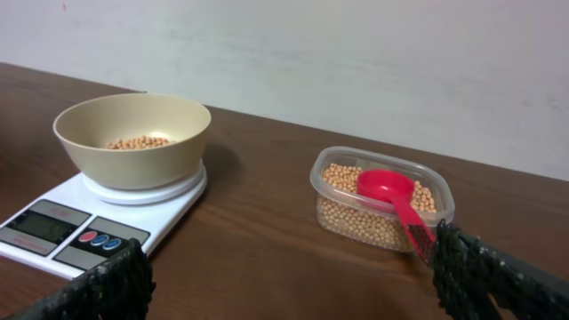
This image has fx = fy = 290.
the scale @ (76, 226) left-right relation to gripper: left
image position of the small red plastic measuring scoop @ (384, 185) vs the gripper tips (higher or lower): higher
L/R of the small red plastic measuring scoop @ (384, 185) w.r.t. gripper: right
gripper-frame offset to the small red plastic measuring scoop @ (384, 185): right 12.1 centimeters / down 10.0 centimeters / forward 22.8 centimeters
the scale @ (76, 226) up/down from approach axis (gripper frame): down 11.3 centimeters
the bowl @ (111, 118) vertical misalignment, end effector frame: down 4.0 centimeters
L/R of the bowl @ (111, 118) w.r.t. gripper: left
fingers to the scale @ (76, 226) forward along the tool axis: 16.3 centimeters
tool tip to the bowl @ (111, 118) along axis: 29.9 centimeters
